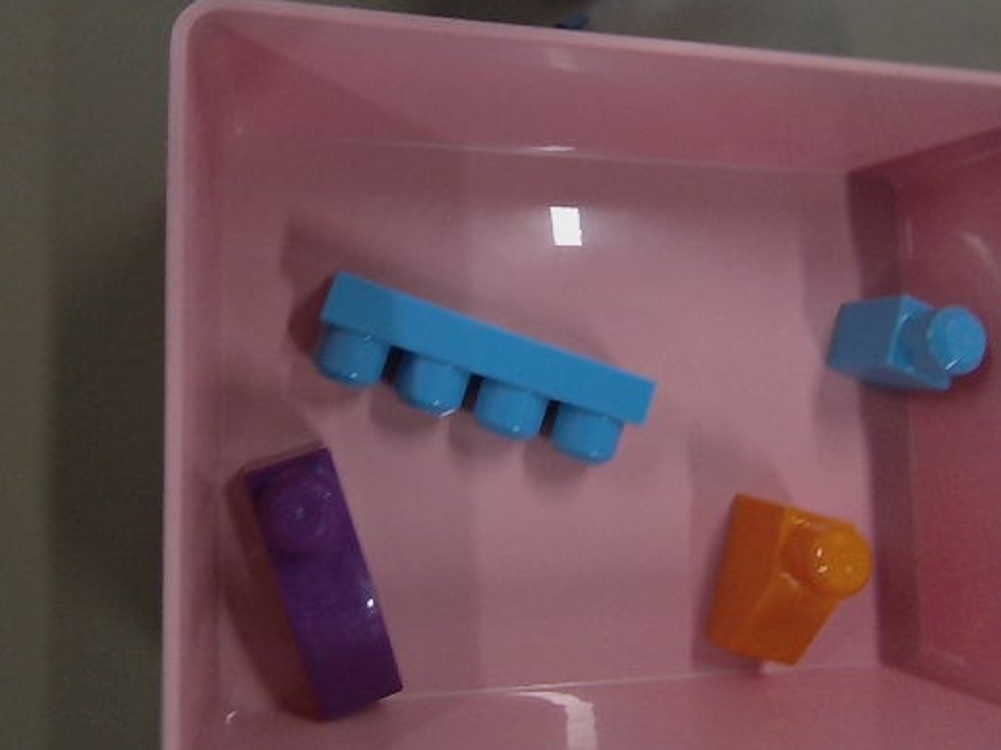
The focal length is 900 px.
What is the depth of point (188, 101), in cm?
25.6
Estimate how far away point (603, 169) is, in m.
0.39
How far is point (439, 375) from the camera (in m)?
0.33
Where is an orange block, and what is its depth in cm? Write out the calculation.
Position in the image: (791, 563)
Edges: (777, 659), (807, 513)
Size in the image = √((807 - 777)² + (659 - 513)²) = 149 px
Actual size ≈ 6.1 cm
Distance from the camera = focal length × actual size / size in the image = 900 × 6.1 / 149 = 36.8 cm
